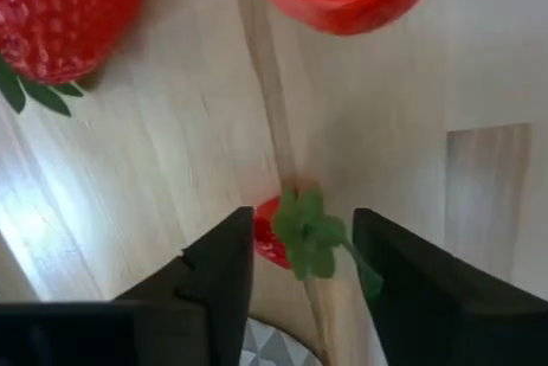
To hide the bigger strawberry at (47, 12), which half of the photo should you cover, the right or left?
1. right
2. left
2
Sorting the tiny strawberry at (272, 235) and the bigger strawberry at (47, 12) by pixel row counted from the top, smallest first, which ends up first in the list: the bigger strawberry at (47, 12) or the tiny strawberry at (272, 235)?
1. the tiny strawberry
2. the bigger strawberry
2
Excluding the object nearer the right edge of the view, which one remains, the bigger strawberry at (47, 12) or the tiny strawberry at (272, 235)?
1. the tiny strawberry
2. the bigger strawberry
2
